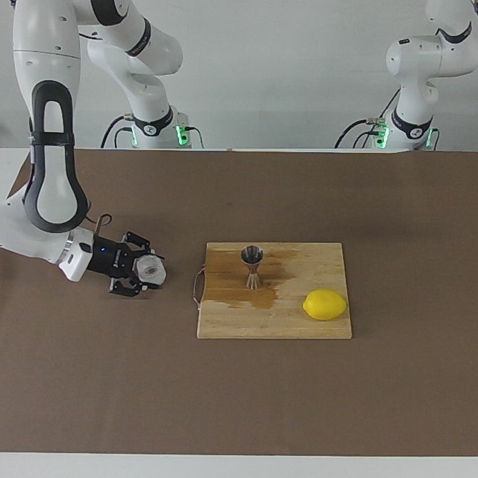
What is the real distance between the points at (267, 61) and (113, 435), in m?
1.422
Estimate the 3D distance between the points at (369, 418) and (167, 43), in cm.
99.8
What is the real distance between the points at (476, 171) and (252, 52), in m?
0.970
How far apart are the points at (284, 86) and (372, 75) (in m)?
0.369
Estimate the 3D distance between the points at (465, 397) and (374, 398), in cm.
18.0
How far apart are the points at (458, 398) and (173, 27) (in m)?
1.514
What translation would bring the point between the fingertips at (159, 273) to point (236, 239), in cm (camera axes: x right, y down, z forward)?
17.6, -8.0, 7.1
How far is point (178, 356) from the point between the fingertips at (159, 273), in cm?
20.9
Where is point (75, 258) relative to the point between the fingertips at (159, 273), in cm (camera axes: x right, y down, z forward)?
-11.3, -4.8, -17.8
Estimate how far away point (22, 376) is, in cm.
85.7
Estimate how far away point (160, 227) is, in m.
1.077
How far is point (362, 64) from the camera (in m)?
1.730
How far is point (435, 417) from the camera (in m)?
0.822
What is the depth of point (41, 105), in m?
0.712
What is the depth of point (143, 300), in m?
0.961
